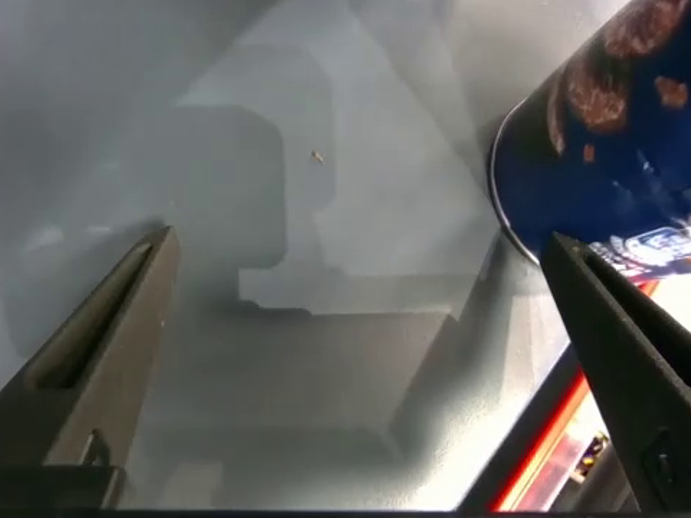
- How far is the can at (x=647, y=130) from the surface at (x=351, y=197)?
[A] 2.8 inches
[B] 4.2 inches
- [A] 2.8 inches
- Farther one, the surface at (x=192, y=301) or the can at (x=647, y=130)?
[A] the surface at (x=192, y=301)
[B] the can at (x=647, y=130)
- [A] the surface at (x=192, y=301)
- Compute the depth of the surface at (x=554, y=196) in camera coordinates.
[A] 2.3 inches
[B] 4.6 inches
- [B] 4.6 inches
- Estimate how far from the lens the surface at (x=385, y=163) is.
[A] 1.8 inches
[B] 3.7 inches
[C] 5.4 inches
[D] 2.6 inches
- [C] 5.4 inches
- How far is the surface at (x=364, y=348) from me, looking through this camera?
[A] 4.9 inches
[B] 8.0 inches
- [A] 4.9 inches
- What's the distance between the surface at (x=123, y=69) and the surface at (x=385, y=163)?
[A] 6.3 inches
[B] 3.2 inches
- [B] 3.2 inches
